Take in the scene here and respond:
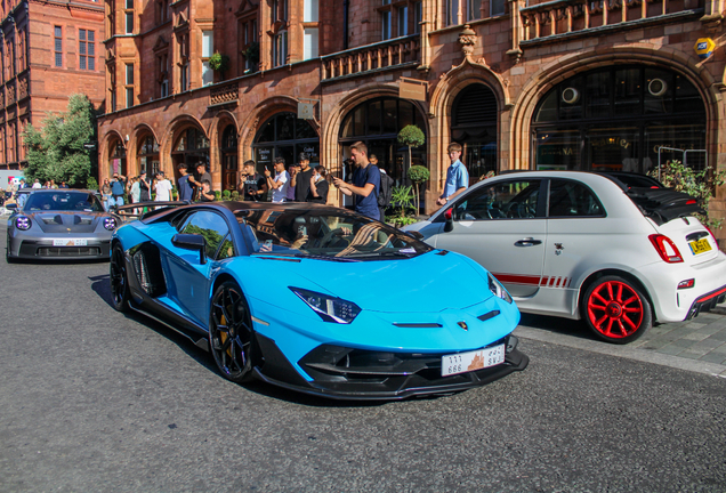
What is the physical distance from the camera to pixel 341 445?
3127 mm

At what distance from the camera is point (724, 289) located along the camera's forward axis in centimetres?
548

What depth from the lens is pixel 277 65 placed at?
2352 cm

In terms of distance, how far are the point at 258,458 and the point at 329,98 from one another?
18123mm

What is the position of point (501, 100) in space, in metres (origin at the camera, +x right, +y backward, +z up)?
(3.40, -14.87, 3.56)

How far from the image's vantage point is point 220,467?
9.46 feet

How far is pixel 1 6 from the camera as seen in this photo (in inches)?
2486

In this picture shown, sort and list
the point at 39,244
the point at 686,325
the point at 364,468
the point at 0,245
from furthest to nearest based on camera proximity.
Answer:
the point at 0,245 > the point at 39,244 > the point at 686,325 > the point at 364,468

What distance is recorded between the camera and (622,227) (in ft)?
17.4

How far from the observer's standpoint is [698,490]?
271 centimetres

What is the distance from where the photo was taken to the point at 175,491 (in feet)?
8.71

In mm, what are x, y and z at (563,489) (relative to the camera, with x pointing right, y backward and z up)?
(889, -2693, -1076)

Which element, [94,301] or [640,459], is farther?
[94,301]

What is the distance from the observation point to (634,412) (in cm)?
364

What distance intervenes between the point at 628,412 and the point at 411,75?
14637 mm

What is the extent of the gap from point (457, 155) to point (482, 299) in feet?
20.4

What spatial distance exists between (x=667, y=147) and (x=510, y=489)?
11873mm

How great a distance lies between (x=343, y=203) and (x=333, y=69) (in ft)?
14.6

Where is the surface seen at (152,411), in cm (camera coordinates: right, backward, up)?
(-125, -360, -98)

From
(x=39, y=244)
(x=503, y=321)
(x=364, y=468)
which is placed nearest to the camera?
(x=364, y=468)

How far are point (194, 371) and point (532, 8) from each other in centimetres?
1275

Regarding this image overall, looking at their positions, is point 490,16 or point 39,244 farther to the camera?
point 490,16

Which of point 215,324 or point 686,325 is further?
point 686,325
